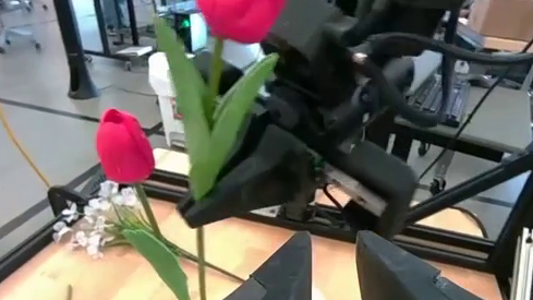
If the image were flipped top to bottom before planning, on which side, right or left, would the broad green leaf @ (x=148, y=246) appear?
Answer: left
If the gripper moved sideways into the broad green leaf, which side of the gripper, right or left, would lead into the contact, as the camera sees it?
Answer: left
